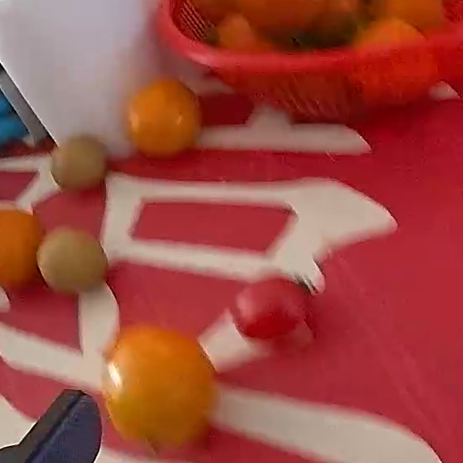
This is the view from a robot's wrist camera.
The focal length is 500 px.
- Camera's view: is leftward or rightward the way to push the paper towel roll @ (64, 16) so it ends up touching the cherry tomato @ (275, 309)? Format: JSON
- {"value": "rightward"}
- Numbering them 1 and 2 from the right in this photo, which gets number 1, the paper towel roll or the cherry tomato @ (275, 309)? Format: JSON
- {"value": "the cherry tomato"}
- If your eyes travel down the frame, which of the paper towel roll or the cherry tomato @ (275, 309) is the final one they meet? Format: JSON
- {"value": "the cherry tomato"}
